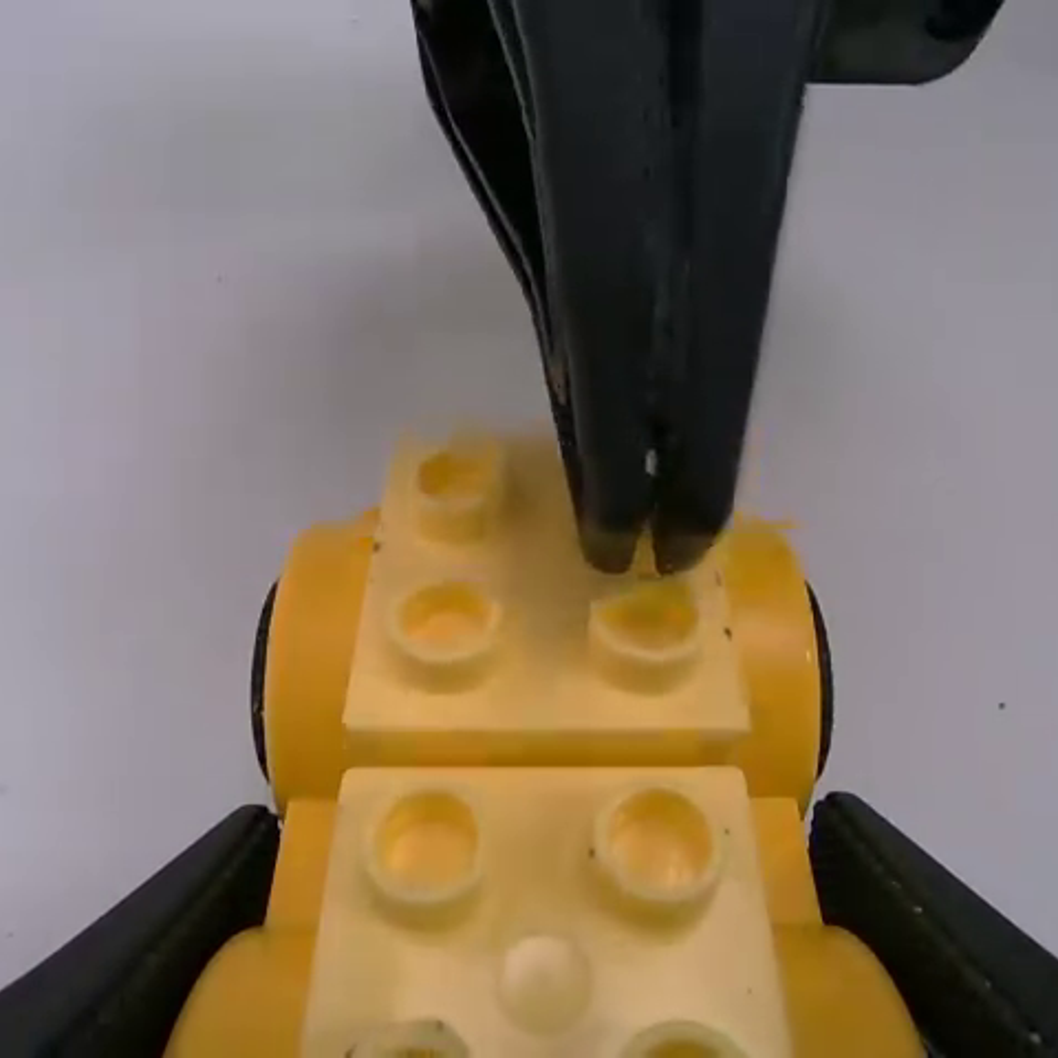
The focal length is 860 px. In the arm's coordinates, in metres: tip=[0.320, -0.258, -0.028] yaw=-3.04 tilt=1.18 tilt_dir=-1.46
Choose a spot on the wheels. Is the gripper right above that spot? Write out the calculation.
Wheels: at (825, 673)
Going straight down, the gripper lands at: (545, 849)
Offset right in the picture ≈ 0.030 m
Offset up in the picture ≈ 0.010 m
Picture right, in the arm's axes = (cos(yaw), sin(yaw)) = (cos(-3.04), sin(-3.04)) = (-0.995, -0.101)
Picture up, in the arm's axes = (-sin(yaw), cos(yaw)) = (0.101, -0.995)
Move = offset right * picture right + offset up * picture up = 0.030 * (-0.995, -0.101) + 0.010 * (0.101, -0.995) = (-0.029, -0.013) m
Target = tip + move = (0.320, -0.258) + (-0.029, -0.013) = (0.291, -0.271) m
Distance to move = sqrt((-0.029)^2 + (-0.013)^2) = 0.032 m
Lined up (within 0.02 m)? 0.032 >= 0.02, so no
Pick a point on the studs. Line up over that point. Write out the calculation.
Studs: at (444, 629)
Going straight down, the gripper lands at: (545, 849)
Offset right in the picture ≈ -0.007 m
Offset up in the picture ≈ 0.007 m
Picture right, in the arm's axes = (cos(yaw), sin(yaw)) = (cos(-3.04), sin(-3.04)) = (-0.995, -0.101)
Picture up, in the arm's axes = (-sin(yaw), cos(yaw)) = (0.101, -0.995)
Move = offset right * picture right + offset up * picture up = -0.007 * (-0.995, -0.101) + 0.007 * (0.101, -0.995) = (0.008, -0.006) m
Target = tip + move = (0.320, -0.258) + (0.008, -0.006) = (0.328, -0.264) m
Distance to move = sqrt(0.008^2 + (-0.006)^2) = 0.010 m
Lined up before moving (within 0.02 m)? 0.010 < 0.02, so yes
